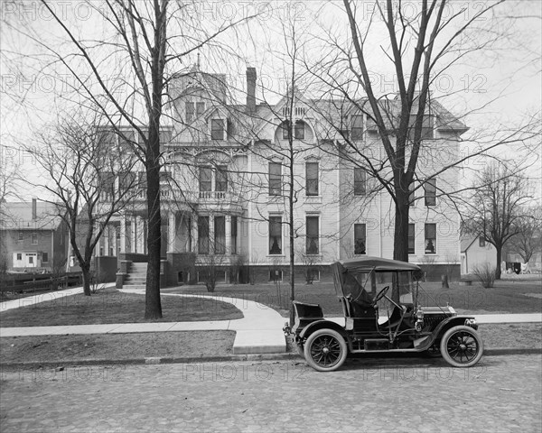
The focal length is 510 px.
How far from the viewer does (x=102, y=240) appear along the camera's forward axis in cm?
4453

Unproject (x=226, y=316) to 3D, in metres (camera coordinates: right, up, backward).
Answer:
(-1.32, -2.95, -14.98)

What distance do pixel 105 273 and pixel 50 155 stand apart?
1334cm

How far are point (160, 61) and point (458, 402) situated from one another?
1002 centimetres

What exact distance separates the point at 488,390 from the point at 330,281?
26.4 meters

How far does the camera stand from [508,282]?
33969mm

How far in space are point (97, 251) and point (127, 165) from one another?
30.4m

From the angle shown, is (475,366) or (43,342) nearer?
(475,366)

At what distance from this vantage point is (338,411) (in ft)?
20.8

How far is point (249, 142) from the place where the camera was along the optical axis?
13.1 metres

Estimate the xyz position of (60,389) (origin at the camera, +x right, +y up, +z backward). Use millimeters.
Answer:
(-3326, -2727, -7992)

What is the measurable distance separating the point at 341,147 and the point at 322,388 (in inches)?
312

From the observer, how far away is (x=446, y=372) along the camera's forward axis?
8.73 meters

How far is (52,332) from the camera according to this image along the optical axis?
1245cm

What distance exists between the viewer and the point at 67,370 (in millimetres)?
9750

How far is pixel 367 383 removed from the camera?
789 cm

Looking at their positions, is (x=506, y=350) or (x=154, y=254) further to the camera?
(x=154, y=254)

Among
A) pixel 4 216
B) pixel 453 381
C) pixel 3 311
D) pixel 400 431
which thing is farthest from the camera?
pixel 4 216

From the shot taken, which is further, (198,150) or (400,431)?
(198,150)

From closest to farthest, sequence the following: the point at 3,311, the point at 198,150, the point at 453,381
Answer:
the point at 453,381
the point at 198,150
the point at 3,311

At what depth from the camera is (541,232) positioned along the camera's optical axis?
69812 mm

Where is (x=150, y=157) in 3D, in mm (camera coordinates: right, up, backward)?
(-3234, 1587, -13594)

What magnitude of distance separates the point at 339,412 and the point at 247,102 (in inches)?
320
